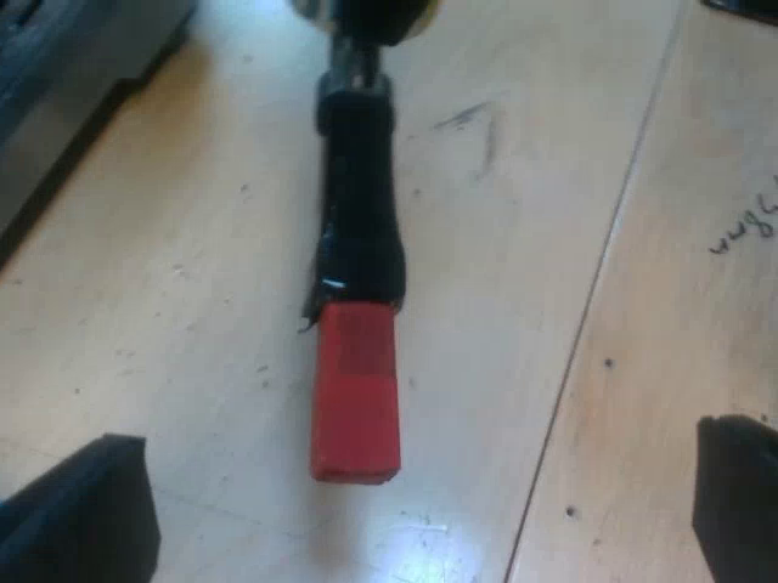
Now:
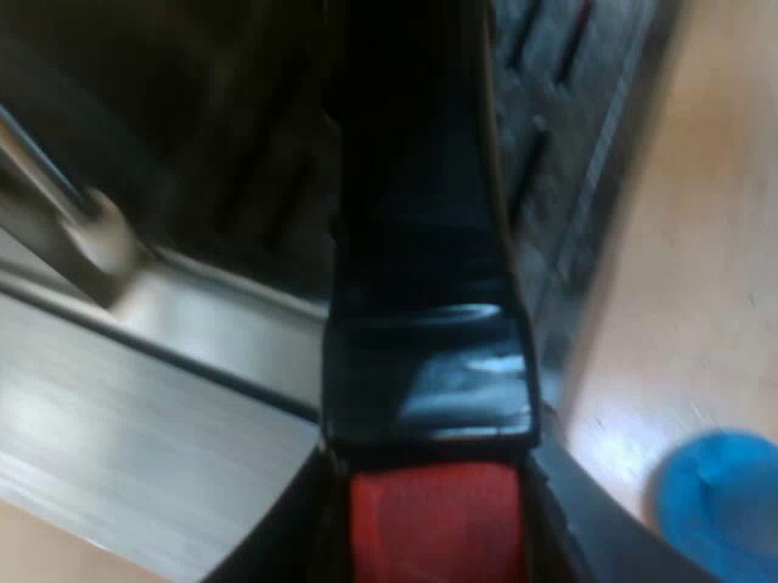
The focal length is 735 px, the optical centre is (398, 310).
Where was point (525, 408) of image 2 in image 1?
moved
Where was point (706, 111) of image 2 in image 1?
[88, 235]
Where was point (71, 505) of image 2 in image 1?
out of view
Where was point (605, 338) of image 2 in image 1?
out of view
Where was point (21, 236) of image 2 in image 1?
out of view
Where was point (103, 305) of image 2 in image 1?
out of view
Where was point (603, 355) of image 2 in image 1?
out of view
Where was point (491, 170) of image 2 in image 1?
moved
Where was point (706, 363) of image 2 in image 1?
[20, 445]
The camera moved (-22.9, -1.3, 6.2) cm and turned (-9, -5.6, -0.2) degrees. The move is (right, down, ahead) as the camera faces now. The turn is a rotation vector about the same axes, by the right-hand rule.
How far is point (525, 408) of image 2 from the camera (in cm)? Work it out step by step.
In image 1: it moved, so can't triangulate
Depth: about 8.7 cm
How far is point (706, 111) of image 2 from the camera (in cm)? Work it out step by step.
In image 1: (88, 235)
Lens distortion: small
Without the rotation = (88, 235) rotated by (9, 5.6, 0.2) degrees = (163, 119)
Disparity in x = 163 - 706 = -543 px
Pixels from centre = 163 - 398 = -235 px
Depth = (focal length * move right - pixels from centre * move ahead) / disparity = (735 * (-22.9) - (-235) * 6.2) / (-543) = (-16831.5 - (-1457)) / (-543) = -15374.5 / (-543) = 28.3 cm
